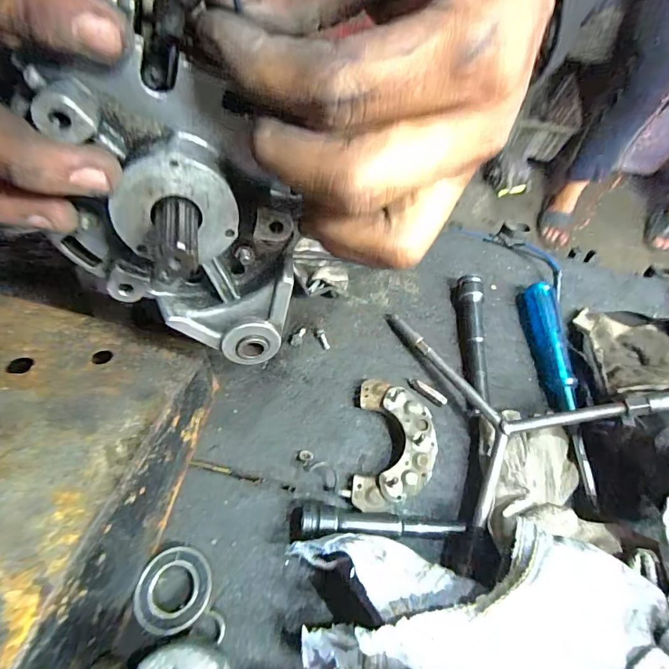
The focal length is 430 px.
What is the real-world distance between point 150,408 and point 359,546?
0.462 ft

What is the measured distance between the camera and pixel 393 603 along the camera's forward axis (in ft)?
0.740

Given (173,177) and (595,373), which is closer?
(173,177)

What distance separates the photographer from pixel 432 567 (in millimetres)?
248

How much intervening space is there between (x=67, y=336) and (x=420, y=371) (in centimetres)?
25.8

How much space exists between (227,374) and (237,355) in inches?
5.30

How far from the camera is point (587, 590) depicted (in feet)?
0.751

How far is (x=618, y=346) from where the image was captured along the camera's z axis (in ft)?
1.298

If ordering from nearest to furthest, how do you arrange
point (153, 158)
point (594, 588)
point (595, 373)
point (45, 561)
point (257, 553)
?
point (153, 158)
point (45, 561)
point (594, 588)
point (257, 553)
point (595, 373)

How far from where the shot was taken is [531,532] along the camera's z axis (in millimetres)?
240

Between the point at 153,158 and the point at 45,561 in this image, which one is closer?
the point at 153,158

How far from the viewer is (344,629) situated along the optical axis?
9.35 inches

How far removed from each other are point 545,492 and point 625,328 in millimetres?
199

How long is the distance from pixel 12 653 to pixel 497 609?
208 mm

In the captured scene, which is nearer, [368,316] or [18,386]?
[18,386]

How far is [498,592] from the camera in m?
0.219

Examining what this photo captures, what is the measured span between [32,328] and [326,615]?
0.837 ft

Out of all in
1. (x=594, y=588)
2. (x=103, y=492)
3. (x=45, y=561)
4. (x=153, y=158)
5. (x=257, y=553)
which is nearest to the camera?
(x=153, y=158)

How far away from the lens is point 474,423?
1.124 feet

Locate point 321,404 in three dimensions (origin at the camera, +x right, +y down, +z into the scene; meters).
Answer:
(-0.010, 0.055, 0.341)

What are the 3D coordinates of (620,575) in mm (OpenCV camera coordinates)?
(157, 132, 236)

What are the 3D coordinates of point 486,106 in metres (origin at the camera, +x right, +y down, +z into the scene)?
(0.045, -0.068, 0.128)

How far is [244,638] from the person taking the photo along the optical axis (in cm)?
26.2
